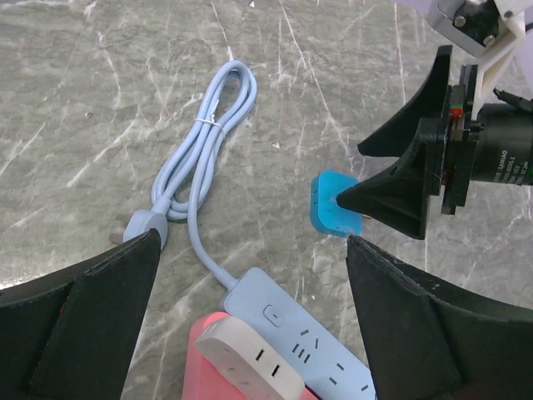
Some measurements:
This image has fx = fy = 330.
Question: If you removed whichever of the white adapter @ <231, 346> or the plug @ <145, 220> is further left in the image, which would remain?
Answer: The white adapter.

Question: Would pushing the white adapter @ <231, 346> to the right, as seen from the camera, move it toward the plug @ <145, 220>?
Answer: No.

